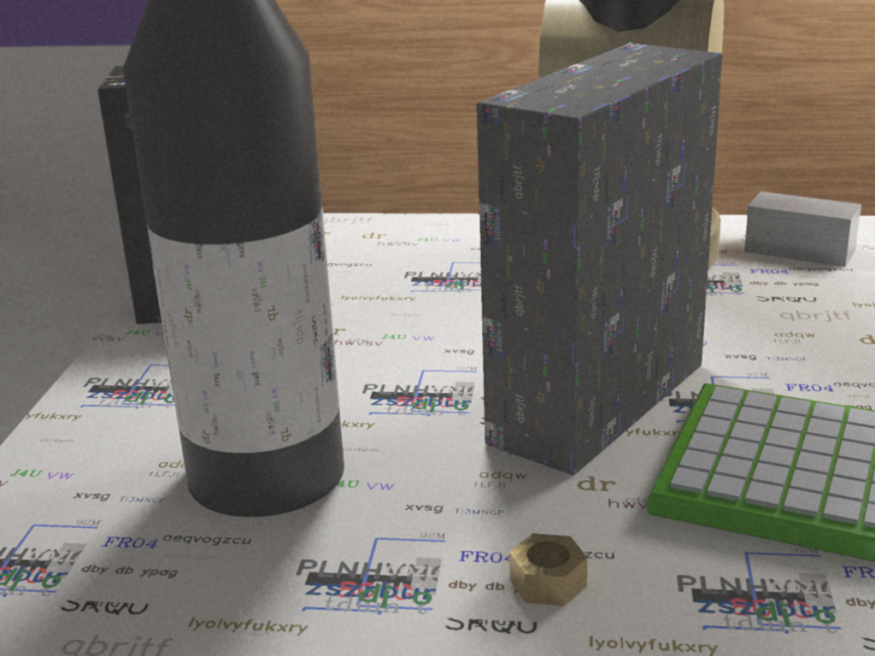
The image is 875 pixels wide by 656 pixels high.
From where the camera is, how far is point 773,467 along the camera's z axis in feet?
2.011

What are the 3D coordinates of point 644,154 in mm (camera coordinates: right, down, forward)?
(110, -92, 620)

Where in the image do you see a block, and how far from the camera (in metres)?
(802,228), 0.894 metres

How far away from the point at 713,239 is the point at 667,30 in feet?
0.548

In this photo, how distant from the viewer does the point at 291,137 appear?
0.550 m

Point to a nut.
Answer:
(548, 569)

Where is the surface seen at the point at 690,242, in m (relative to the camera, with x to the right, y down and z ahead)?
(0.149, -0.051, 0.693)

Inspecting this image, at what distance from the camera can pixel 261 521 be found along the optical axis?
0.616 m

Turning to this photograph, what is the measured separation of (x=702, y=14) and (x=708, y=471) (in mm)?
345

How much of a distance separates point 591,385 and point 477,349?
0.541 ft

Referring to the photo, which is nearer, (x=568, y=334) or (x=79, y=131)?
(x=568, y=334)

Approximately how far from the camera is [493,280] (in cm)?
62.7

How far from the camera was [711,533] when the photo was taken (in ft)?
1.941

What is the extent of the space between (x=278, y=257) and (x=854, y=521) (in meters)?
0.308

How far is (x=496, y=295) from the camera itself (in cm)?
62.9

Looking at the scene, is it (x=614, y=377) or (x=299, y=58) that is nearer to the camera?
(x=299, y=58)

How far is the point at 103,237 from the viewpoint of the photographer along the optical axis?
3.167 meters

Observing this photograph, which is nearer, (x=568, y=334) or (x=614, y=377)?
(x=568, y=334)

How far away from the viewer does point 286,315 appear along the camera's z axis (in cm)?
57.9
